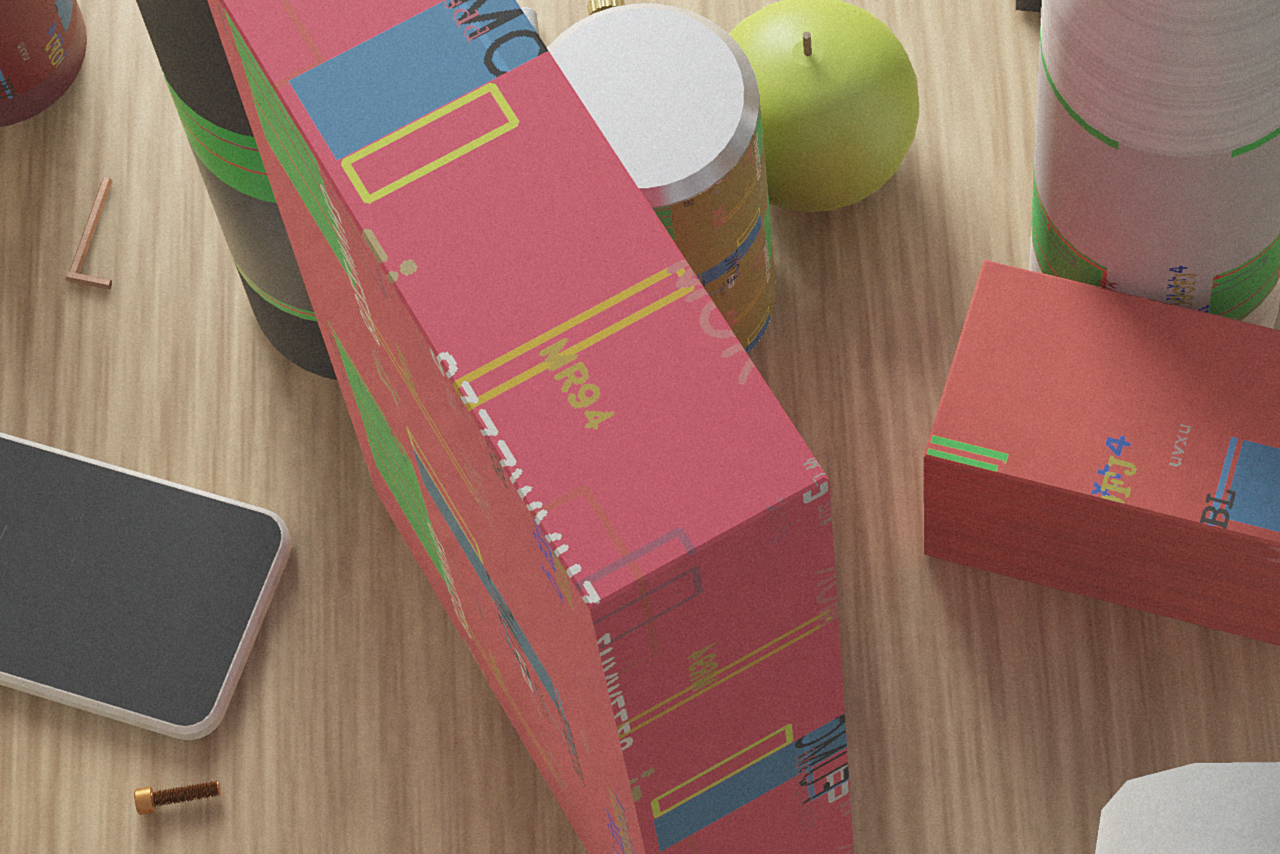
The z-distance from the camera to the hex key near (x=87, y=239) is 1.14 m.
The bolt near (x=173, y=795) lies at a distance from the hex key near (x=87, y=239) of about 0.19 m.
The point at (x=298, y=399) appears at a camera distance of 1.11 m.
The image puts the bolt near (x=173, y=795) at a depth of 1.05 m.
